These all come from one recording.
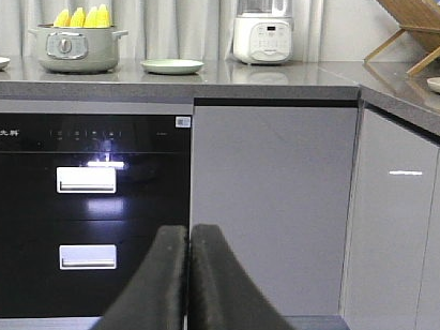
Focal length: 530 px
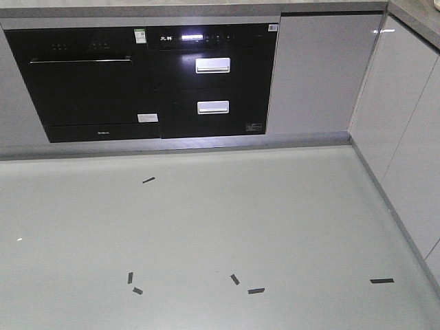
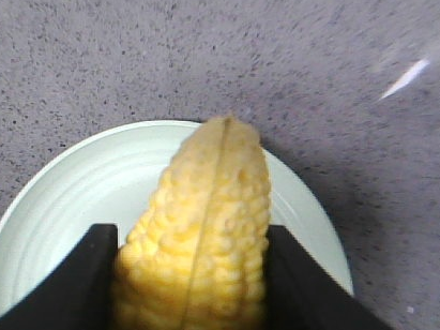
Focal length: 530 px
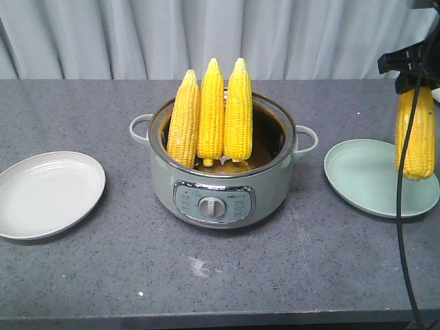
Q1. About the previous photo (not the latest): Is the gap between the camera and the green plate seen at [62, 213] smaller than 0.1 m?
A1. nope

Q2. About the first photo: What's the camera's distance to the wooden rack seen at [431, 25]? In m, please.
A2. About 1.74 m.

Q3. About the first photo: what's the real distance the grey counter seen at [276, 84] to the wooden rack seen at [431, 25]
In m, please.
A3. I'd say 0.64 m.

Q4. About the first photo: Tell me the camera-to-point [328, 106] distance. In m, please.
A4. Approximately 1.50 m.

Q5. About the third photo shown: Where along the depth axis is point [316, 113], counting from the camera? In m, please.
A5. 0.36 m.

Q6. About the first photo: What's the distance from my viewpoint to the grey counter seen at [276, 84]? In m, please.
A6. Its depth is about 1.46 m.

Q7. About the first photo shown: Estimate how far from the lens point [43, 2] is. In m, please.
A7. Roughly 1.93 m.

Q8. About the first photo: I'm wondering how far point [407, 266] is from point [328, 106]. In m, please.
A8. That's roughly 0.48 m.

